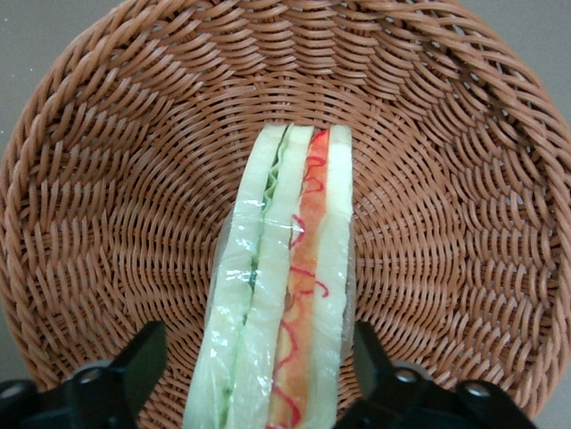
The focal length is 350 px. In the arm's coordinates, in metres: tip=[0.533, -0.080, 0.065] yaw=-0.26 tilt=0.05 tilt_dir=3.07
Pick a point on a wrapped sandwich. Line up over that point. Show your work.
Wrapped sandwich: at (281, 295)
Where the gripper would land: (262, 330)
Gap right in the image ≈ 0.011 m
Gap up in the image ≈ 0.031 m
Image right, in the arm's axes = (cos(yaw), sin(yaw)) = (cos(-0.26), sin(-0.26)) = (0.966, -0.257)
Image up, in the arm's axes = (-sin(yaw), cos(yaw)) = (0.257, 0.966)
Move = gap right × image right + gap up × image up = 0.011 × (0.966, -0.257) + 0.031 × (0.257, 0.966) = (0.019, 0.027) m
Target = tip + move = (0.533, -0.080) + (0.019, 0.027) = (0.552, -0.053) m
Length of the move = √(0.019² + 0.027²) = 0.033 m
Already lined up (within 0.02 m)? 0.033 ≥ 0.02, so no
